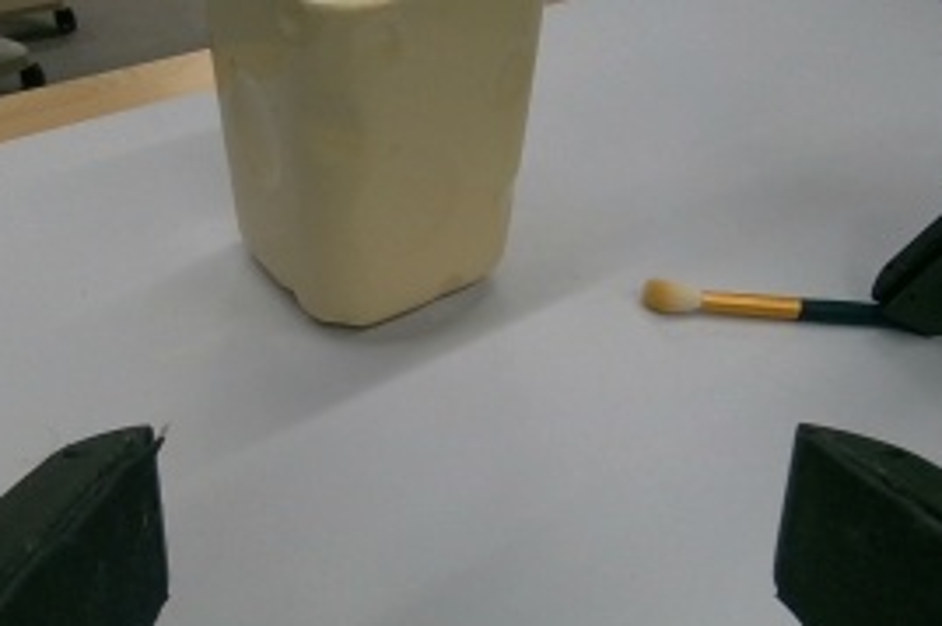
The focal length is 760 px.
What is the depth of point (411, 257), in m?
0.246
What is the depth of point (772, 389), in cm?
25.0
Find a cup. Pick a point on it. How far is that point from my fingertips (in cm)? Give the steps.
Where the fingertips would meet: at (457, 470), depth ~ 11.4 cm
Cup: at (379, 148), depth ~ 21.0 cm
Forward = object depth - fingertip depth = 21.0 - 11.4 = 9.6 cm
Right of the fingertips ~ -1.3 cm
Down from the fingertips ~ -8.3 cm
Total distance = sqrt(forward**2 + right**2 + down**2) = sqrt(9.6**2 + (-1.3)**2 + (-8.3)**2) = 12.8 cm
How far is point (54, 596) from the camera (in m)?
0.070
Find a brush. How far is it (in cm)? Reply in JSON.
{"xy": [772, 309], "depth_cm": 27.2}
